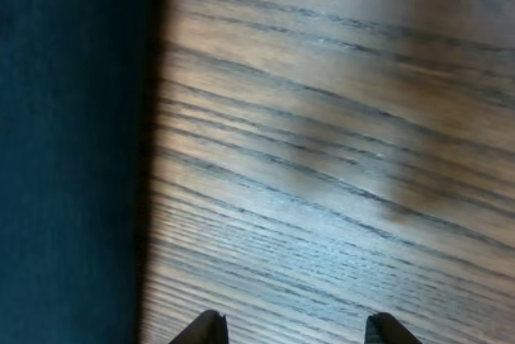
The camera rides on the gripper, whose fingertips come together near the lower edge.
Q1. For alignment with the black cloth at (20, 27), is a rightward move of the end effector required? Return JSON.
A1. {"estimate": false}

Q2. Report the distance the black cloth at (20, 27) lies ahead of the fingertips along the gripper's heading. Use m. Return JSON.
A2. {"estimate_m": 0.024}

